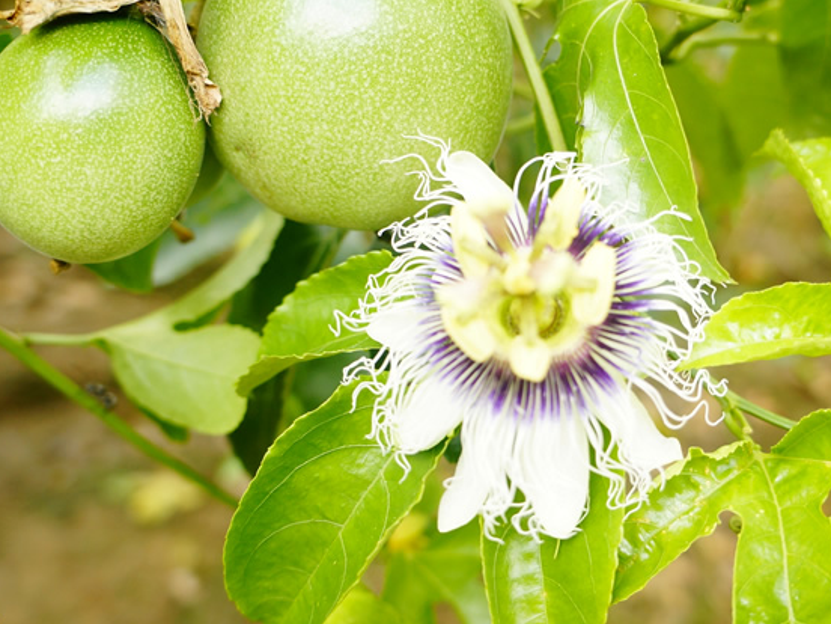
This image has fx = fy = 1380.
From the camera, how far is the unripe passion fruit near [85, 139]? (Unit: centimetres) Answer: 26.2 cm
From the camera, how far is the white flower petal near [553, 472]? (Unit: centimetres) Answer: 25.8 cm
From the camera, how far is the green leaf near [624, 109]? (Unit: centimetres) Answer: 26.1 cm
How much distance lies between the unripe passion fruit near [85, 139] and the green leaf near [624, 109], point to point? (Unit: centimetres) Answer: 10.2 cm
